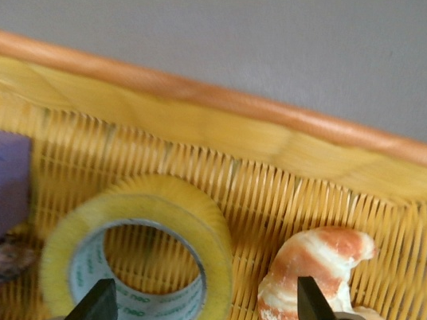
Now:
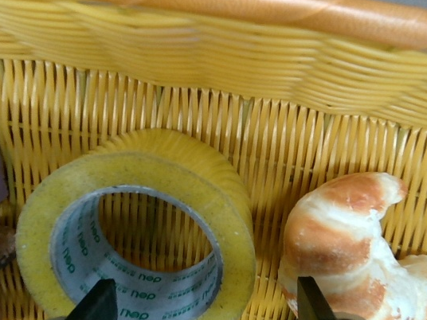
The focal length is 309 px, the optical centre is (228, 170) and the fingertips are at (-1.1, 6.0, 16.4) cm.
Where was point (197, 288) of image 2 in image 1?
[181, 309]
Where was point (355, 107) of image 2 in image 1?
[318, 174]
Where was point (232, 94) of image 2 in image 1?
[225, 154]
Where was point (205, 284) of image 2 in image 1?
[189, 306]
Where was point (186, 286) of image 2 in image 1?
[171, 307]
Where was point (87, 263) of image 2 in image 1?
[91, 280]
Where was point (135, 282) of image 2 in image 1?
[127, 301]
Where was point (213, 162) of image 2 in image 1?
[206, 206]
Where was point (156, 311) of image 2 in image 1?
out of view
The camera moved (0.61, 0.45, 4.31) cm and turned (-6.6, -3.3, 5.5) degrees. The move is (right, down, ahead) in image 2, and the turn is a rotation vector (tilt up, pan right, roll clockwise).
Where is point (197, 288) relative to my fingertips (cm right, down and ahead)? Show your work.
Match in image 1: (181, 309)
Lens distortion: small
With the camera's turn undone = (181, 309) rotated by (6.6, 3.3, -5.5) degrees = (212, 270)
Disparity in y = 270 - 288 = -18 px
Pixels from centre = 270 - 170 = 100 px
Depth = (focal length · move down - pixels from centre · move ahead) / disparity = (309 · 0.45 - 100 · 4.31) / (-18) = (139.05 - 431) / (-18) = -291.95 / (-18) = 16.2 cm
Right of the camera = (x - centre x) · depth / focal length = (197 - 228) · 16.2 / 309 = -1.6 cm
Down from the camera = (y - centre y) · depth / focal length = (288 - 170) · 16.2 / 309 = 6.2 cm
From the fingertips = (right, down, depth) - fingertips = (-1.6, 6.2, 16.2) - (-1.1, 6.0, 16.4) = (-0.5, 0.2, -0.2) cm
If I closed now, would that point be between the fingertips? yes
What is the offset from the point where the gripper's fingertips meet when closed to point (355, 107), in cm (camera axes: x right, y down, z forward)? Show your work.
Match in image 1: (318, 174)
Lens distortion: small
With the camera's turn undone = (318, 174) rotated by (6.6, 3.3, -5.5) degrees = (337, 128)
Disparity in y = 128 - 107 = 21 px
Pixels from centre = 128 - 170 = -42 px
Depth = (focal length · move down - pixels from centre · move ahead) / disparity = (309 · 0.45 - (-42) · 4.31) / 21 = (139.05 - (-181.02)) / 21 = 320.07 / 21 = 15.2 cm
Right of the camera = (x - centre x) · depth / focal length = (355 - 228) · 15.2 / 309 = 6.2 cm
Down from the camera = (y - centre y) · depth / focal length = (107 - 170) · 15.2 / 309 = -3.1 cm
From the fingertips = (right, down, depth) - fingertips = (6.2, -3.1, 15.2) - (-1.1, 6.0, 16.4) = (7.3, -9.1, -1.2) cm
If I closed now, would that point be between the fingertips? no
